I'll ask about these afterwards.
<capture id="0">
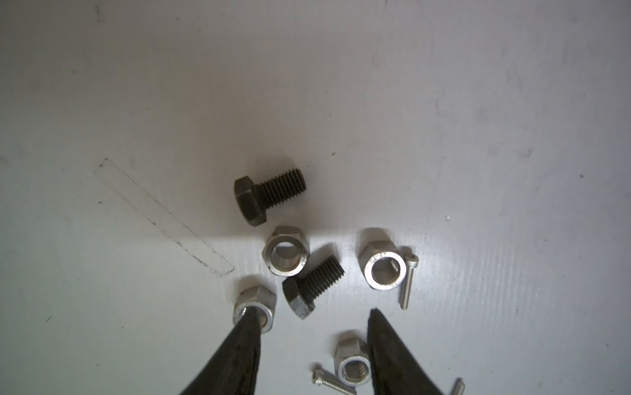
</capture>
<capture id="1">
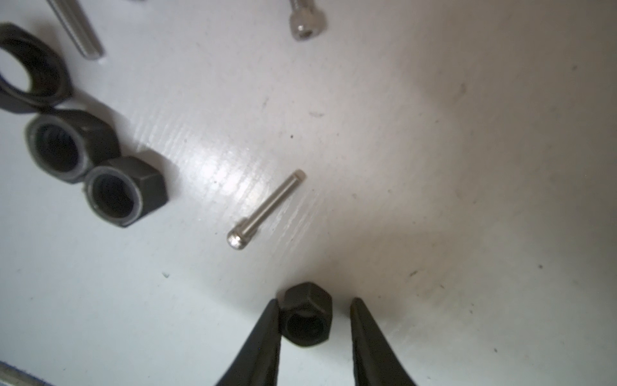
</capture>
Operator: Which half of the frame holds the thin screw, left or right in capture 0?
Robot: right
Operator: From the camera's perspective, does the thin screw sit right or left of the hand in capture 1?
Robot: left
